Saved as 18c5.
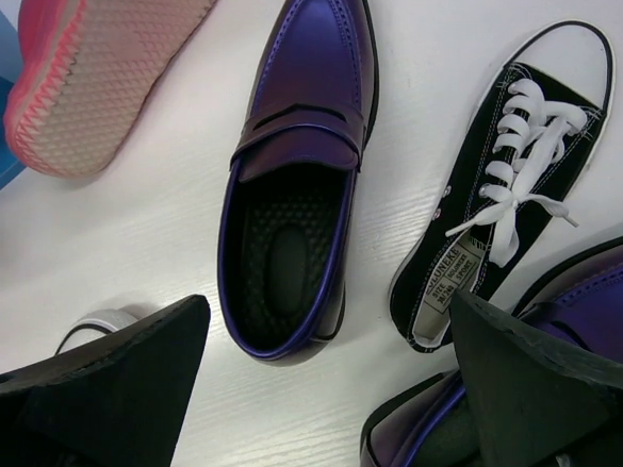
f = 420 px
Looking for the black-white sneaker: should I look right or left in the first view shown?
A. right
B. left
A
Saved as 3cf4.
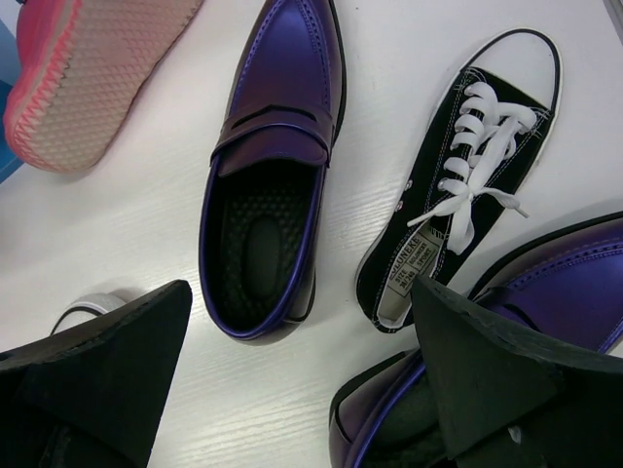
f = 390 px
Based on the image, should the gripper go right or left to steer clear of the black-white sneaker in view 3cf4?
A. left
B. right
A
